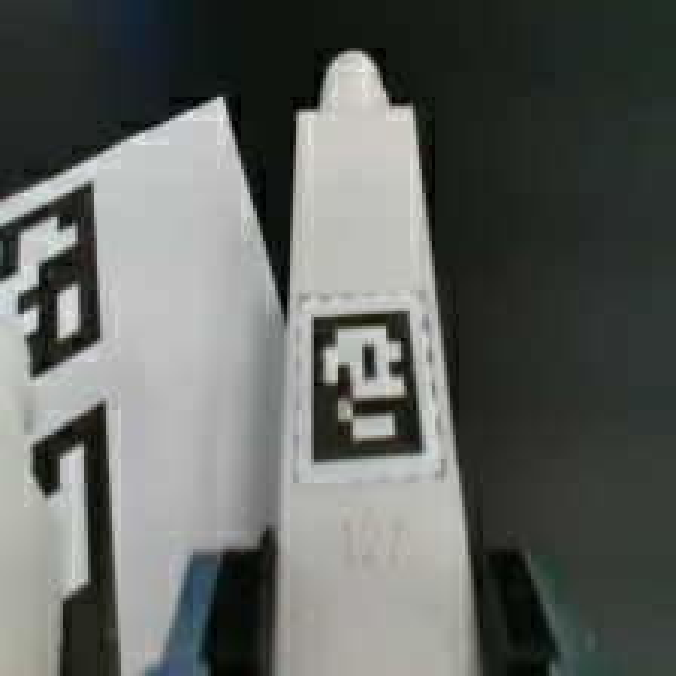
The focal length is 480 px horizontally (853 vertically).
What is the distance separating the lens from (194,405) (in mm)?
130

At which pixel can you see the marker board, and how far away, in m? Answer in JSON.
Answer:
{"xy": [137, 288], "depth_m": 0.150}

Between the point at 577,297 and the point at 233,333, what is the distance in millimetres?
99

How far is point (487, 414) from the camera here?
0.122 metres

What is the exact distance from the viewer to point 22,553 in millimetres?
97

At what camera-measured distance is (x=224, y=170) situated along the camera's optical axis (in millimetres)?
171

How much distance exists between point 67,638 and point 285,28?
0.156m

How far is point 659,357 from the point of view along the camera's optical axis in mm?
125

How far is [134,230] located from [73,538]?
2.57 inches

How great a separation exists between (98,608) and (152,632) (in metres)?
0.014

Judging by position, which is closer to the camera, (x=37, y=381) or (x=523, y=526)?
(x=523, y=526)

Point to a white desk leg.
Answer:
[369,273]

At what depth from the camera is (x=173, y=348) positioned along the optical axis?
13.9cm

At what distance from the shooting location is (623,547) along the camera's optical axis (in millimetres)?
106

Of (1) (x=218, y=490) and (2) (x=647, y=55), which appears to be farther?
(2) (x=647, y=55)

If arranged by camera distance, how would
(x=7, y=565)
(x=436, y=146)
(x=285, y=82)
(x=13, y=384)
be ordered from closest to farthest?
(x=7, y=565) → (x=13, y=384) → (x=436, y=146) → (x=285, y=82)

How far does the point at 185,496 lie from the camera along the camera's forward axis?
11.9 centimetres

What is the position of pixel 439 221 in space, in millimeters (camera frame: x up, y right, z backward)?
(20, 31, -152)

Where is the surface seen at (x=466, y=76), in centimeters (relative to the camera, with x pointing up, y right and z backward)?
(5.5, 4.7, -18.3)
